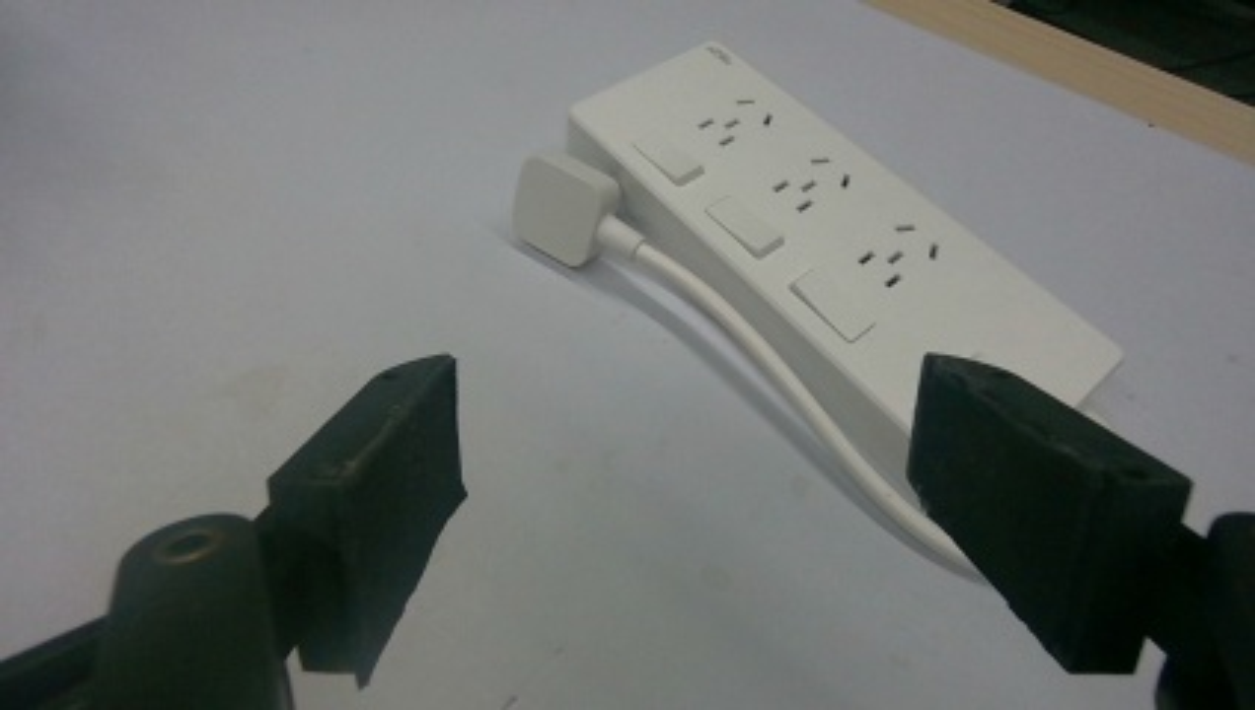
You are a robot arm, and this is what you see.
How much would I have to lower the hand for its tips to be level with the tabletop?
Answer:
10.2cm
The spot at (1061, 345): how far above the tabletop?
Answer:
2.5cm
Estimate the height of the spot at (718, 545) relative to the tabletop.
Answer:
0.0cm
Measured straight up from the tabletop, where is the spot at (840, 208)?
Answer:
2.5cm
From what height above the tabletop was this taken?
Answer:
20.2cm
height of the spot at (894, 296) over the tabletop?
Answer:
2.5cm
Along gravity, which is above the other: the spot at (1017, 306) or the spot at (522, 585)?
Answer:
the spot at (1017, 306)
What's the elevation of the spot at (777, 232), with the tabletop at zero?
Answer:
2.7cm
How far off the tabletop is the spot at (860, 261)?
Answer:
2.5cm
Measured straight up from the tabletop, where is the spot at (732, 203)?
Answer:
2.5cm
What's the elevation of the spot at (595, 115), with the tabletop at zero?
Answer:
2.3cm
